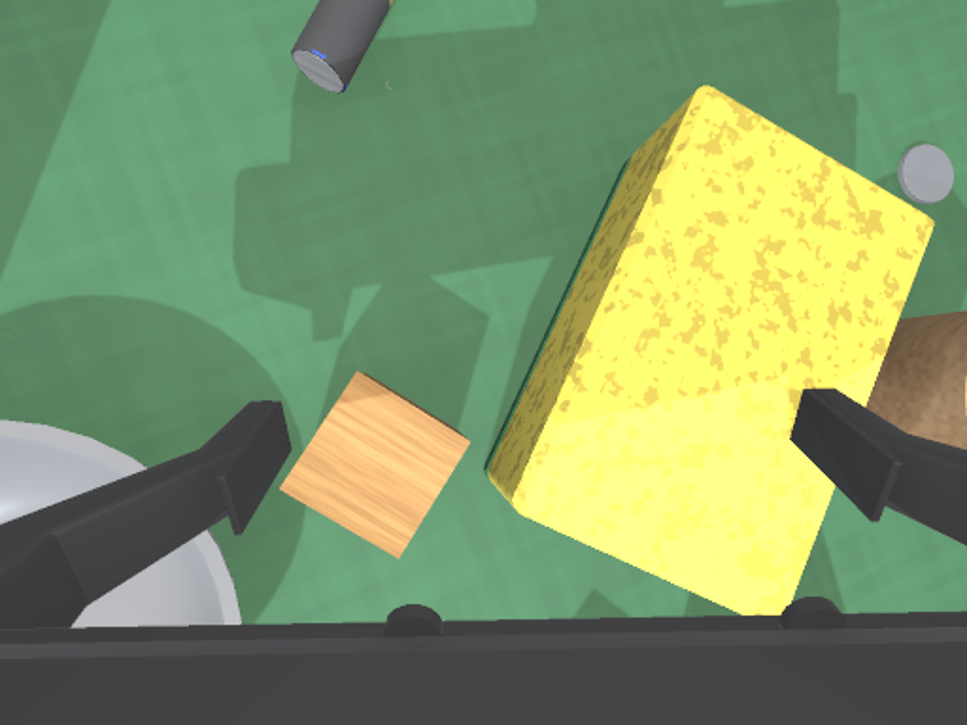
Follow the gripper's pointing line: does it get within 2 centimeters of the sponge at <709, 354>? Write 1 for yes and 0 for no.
0
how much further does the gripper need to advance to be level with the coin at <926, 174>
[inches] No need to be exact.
I'd say 3 inches.
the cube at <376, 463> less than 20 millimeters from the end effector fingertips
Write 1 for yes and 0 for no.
0
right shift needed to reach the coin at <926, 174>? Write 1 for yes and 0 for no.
1
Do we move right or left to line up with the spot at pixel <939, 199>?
Confirmed: right.
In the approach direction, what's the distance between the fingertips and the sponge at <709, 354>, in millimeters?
The sponge at <709, 354>: 6 millimeters.
